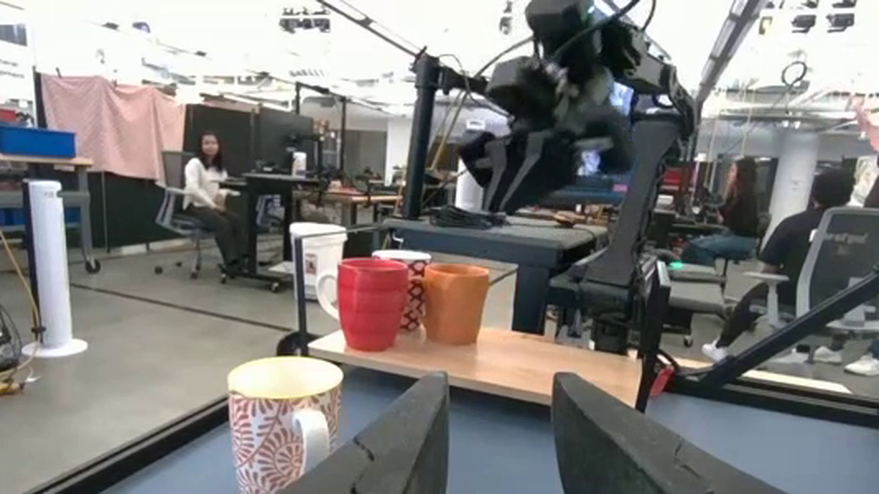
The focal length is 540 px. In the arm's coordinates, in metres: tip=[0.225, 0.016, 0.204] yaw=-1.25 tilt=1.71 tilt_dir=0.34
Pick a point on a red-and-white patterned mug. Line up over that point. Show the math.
Red-and-white patterned mug: at (287, 387)
Going straight down, the gripper lands: below the picture
Error right in the picture: about -0.120 m
Error up in the picture: about 0.260 m
Picture right, in the arm's axes = (cos(yaw), sin(yaw)) = (cos(-1.25), sin(-1.25)) = (0.315, -0.949)
Picture up, in the arm's axes = (-sin(yaw), cos(yaw)) = (0.949, 0.315)
Move = error right * picture right + error up * picture up = -0.120 * (0.315, -0.949) + 0.260 * (0.949, 0.315) = (0.209, 0.196) m
Target = tip + move = (0.225, 0.016) + (0.209, 0.196) = (0.434, 0.212) m
Length of the move = sqrt(0.209^2 + 0.196^2) = 0.287 m
Already lined up (within 0.02 m)? 0.287 >= 0.02, so no
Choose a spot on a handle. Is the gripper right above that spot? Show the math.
Handle: at (308, 419)
Going straight down, the gripper lands: below the picture
Error right in the picture: about -0.098 m
Error up in the picture: about 0.238 m
Picture right, in the arm's axes = (cos(yaw), sin(yaw)) = (cos(-1.25), sin(-1.25)) = (0.315, -0.949)
Picture up, in the arm's axes = (-sin(yaw), cos(yaw)) = (0.949, 0.315)
Move = error right * picture right + error up * picture up = -0.098 * (0.315, -0.949) + 0.238 * (0.949, 0.315) = (0.195, 0.168) m
Target = tip + move = (0.225, 0.016) + (0.195, 0.168) = (0.420, 0.184) m
Length of the move = sqrt(0.195^2 + 0.168^2) = 0.257 m
Lined up (within 0.02 m)? 0.257 >= 0.02, so no
